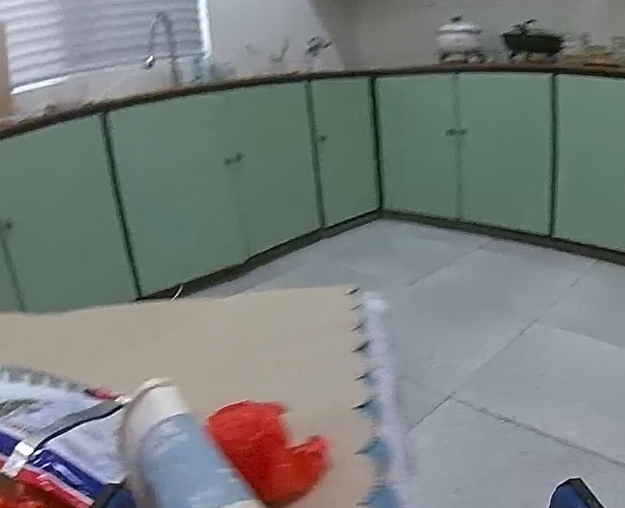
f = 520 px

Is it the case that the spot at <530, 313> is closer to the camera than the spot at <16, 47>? yes
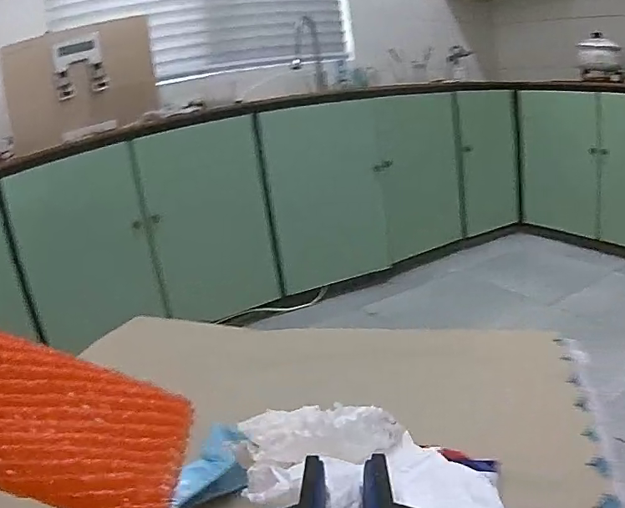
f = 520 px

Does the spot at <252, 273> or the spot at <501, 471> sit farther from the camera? spot at <252, 273>
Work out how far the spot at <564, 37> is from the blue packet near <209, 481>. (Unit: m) 3.00
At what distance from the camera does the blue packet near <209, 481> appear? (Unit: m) 0.32
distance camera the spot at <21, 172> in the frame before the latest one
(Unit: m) 1.44
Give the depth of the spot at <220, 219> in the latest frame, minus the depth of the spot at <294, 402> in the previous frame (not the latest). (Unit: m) 1.41
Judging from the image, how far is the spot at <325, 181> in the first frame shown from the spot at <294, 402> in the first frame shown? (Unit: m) 2.09
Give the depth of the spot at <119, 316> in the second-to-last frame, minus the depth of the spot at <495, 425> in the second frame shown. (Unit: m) 0.15
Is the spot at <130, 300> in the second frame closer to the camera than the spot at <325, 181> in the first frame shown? yes
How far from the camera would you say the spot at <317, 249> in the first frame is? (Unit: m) 2.31
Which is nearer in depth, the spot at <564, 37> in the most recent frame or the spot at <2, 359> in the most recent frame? spot at <2, 359> in the most recent frame
